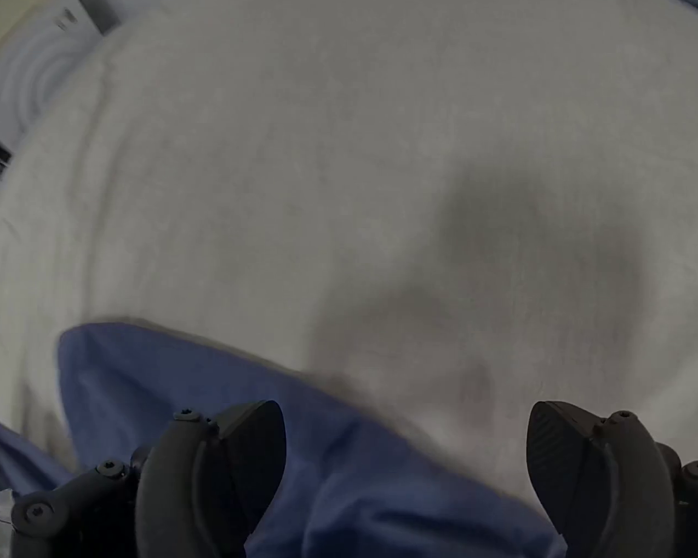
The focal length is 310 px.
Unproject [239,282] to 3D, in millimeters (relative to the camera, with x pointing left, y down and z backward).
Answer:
(58, 2, -160)

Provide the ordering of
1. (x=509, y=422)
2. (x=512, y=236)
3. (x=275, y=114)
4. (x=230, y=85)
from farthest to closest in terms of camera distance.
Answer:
(x=230, y=85), (x=275, y=114), (x=512, y=236), (x=509, y=422)

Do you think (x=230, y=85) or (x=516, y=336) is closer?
(x=516, y=336)

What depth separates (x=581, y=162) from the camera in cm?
13.3

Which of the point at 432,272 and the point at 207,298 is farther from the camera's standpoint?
the point at 207,298

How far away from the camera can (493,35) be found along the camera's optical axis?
0.185 meters

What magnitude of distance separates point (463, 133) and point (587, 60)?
0.504 ft

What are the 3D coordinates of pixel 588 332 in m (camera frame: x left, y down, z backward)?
(-0.105, 0.026, -0.110)

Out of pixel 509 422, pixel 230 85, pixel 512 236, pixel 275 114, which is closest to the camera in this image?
pixel 509 422

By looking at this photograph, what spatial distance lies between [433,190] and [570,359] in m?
0.105

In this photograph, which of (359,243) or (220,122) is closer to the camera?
(359,243)

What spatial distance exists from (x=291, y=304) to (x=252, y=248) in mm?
41

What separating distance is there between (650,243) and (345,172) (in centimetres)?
17.4

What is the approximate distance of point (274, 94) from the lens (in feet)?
0.674

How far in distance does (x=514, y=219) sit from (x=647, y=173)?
104 millimetres

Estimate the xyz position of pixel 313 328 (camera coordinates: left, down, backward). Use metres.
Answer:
(0.017, 0.023, -0.143)

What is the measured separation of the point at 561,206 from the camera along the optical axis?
130 mm

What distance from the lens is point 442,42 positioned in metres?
0.190

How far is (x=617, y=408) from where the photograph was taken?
96mm

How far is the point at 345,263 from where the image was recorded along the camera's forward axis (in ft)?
0.487

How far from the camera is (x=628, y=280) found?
0.109 meters

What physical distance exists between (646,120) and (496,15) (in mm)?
172

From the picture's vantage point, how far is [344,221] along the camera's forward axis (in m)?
0.156
